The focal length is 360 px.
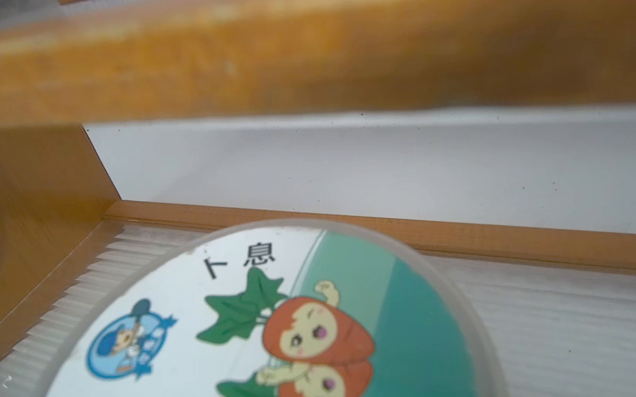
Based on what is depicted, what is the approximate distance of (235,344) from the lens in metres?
0.085

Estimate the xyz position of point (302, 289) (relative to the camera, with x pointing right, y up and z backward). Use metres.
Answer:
(-0.005, -0.024, -0.099)

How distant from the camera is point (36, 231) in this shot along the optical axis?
21.0 cm

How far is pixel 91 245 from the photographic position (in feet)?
0.797

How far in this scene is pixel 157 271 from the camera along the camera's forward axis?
0.356ft

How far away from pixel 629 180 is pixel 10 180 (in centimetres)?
38.3

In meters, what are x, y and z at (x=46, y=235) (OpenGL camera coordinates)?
(-0.187, -0.024, -0.218)

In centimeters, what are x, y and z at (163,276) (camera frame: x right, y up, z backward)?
(-5.0, -2.4, -10.7)

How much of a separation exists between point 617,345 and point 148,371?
175 mm

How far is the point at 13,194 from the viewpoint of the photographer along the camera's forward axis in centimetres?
19.4

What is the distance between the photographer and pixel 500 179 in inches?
10.59

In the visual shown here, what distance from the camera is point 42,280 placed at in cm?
21.5

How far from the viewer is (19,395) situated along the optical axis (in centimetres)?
15.8

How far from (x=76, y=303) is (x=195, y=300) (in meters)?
0.161

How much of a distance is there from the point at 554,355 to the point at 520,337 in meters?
0.012

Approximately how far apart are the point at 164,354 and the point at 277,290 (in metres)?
0.034

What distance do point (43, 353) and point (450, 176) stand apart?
0.286 metres

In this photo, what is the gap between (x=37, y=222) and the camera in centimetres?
21.1
